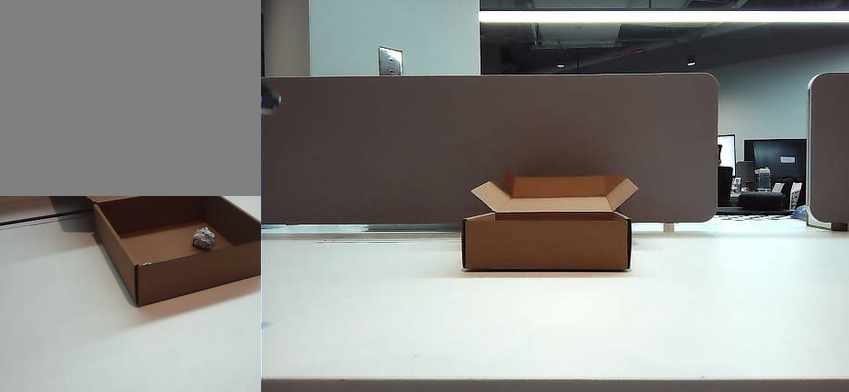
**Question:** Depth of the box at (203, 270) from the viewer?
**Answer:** 0.376 meters.

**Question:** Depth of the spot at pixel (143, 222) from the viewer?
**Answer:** 0.518 meters.

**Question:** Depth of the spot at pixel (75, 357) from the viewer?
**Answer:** 0.323 meters.

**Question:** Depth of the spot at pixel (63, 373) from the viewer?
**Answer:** 0.308 meters.

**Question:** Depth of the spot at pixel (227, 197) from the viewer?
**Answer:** 0.631 meters.

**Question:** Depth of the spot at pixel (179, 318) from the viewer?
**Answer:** 0.361 meters.

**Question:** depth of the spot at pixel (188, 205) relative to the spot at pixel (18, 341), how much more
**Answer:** 0.182 meters.

